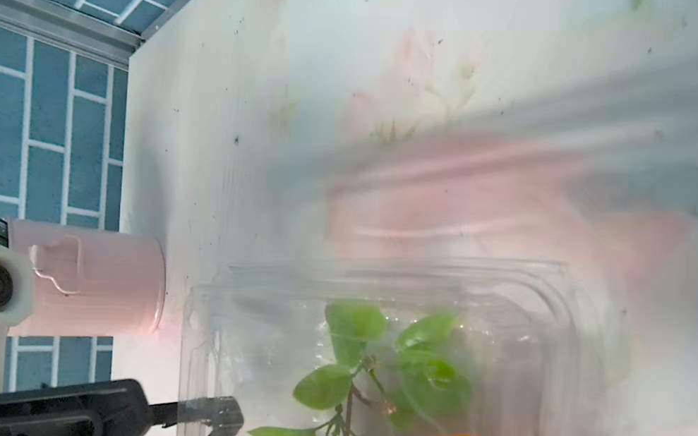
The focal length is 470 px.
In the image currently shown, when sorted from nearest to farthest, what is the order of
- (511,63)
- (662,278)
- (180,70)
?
(662,278), (511,63), (180,70)

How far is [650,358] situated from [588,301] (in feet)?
0.078

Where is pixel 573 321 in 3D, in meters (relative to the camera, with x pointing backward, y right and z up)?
(-0.156, 0.074, -0.033)

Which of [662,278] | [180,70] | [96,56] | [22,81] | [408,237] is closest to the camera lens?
[662,278]

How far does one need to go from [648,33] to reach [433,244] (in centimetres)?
9.5

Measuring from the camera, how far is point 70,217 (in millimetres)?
566

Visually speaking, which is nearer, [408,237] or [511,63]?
[511,63]

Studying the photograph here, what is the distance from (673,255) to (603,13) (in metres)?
0.078

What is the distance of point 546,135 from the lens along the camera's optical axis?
0.177 meters

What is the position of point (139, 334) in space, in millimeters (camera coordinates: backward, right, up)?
(-428, -195, -102)

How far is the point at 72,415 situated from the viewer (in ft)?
0.442

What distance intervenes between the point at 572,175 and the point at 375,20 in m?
0.134

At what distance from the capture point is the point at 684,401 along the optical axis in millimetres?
129

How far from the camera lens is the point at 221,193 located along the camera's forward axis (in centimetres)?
36.1

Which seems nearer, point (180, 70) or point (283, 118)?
point (283, 118)

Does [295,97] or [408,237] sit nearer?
[408,237]

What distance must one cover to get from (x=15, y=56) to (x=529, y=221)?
0.587 metres

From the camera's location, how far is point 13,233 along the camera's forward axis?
359 millimetres

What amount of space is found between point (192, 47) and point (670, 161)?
37.9 cm

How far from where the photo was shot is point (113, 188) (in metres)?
0.599

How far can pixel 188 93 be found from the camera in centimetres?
42.6

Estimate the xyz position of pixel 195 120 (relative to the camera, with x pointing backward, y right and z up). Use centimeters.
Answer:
(-40.8, -12.6, 7.0)

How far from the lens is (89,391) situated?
0.138m
